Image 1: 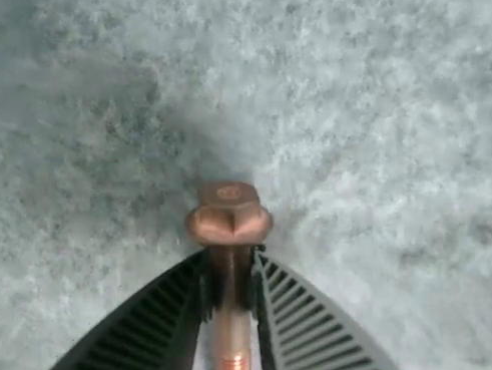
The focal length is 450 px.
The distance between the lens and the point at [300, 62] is thirteen centimetres.
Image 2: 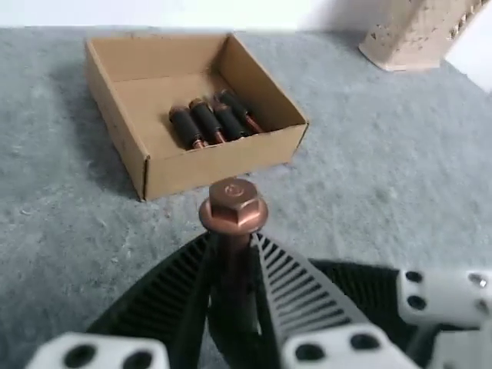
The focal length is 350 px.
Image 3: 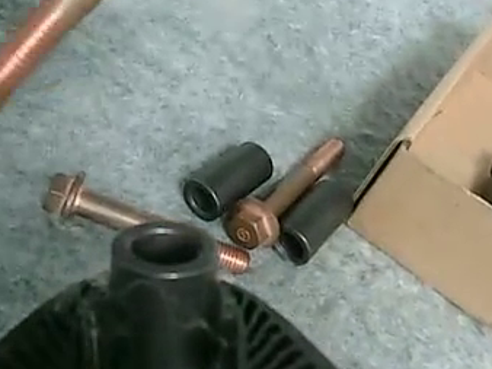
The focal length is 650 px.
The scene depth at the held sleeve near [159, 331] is eleven centimetres.
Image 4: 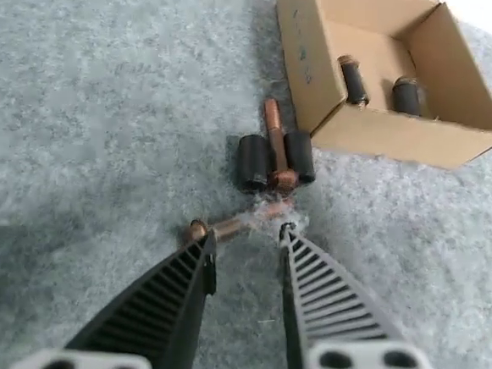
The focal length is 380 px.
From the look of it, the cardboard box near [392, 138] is twenty-seven centimetres from the camera.
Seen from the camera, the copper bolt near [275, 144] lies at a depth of twenty-five centimetres.
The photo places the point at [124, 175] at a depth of twenty-one centimetres.
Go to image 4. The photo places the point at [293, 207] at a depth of twenty-four centimetres.
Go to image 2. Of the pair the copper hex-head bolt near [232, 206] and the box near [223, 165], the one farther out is the box.
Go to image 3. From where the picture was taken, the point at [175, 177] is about twenty-five centimetres away.
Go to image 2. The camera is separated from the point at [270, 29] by fifty-three centimetres.
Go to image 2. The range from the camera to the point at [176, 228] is twenty-six centimetres.
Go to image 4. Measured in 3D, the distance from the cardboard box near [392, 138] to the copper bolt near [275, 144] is nine centimetres.
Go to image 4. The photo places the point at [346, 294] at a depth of ten centimetres.
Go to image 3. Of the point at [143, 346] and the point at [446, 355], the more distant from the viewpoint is the point at [446, 355].
